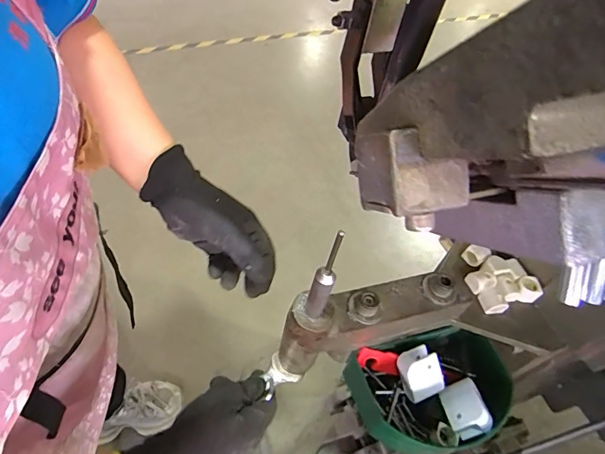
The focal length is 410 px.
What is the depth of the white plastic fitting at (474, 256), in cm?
45.0
